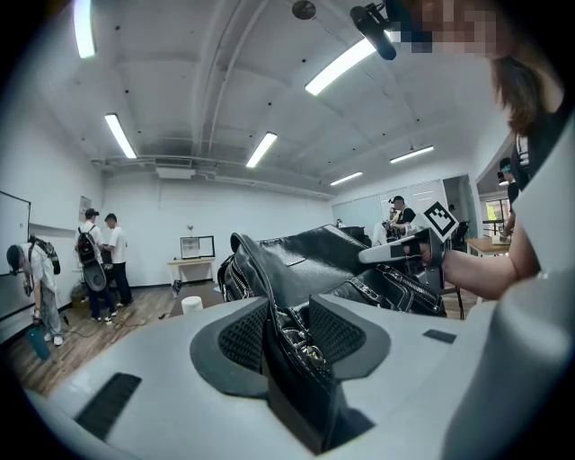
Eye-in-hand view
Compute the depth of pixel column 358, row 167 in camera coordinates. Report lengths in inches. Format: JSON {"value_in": 194.8}
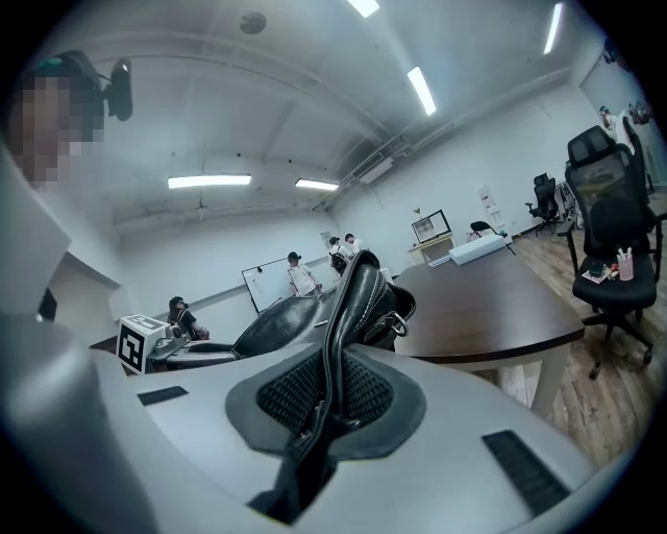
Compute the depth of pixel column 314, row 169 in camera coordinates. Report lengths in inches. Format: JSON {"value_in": 139.9}
